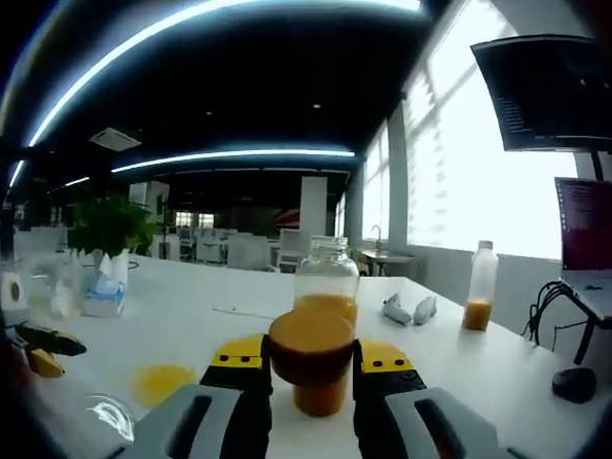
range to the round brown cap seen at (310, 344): 3.6 in.
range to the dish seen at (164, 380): 7.7 in.
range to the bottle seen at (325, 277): 8.0 in.
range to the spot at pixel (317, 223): 195.7 in.
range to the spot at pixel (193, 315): 17.6 in.
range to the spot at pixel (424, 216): 71.0 in.
